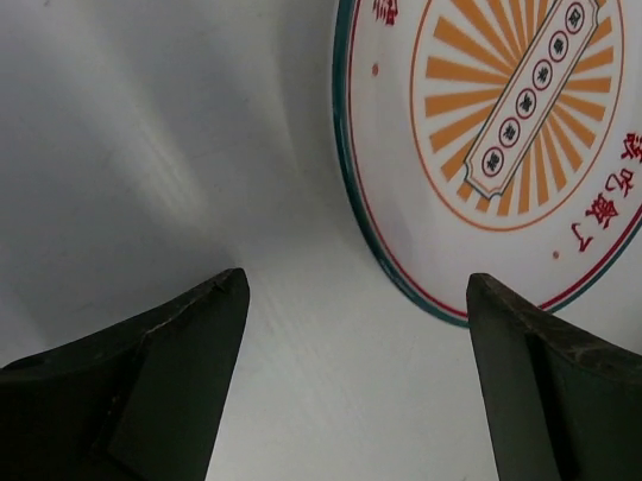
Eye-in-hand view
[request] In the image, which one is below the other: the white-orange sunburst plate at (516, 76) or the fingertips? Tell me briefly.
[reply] In the image, the fingertips are below the white-orange sunburst plate at (516, 76).
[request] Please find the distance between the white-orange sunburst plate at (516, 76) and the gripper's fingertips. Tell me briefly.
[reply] It measures 0.110 m.
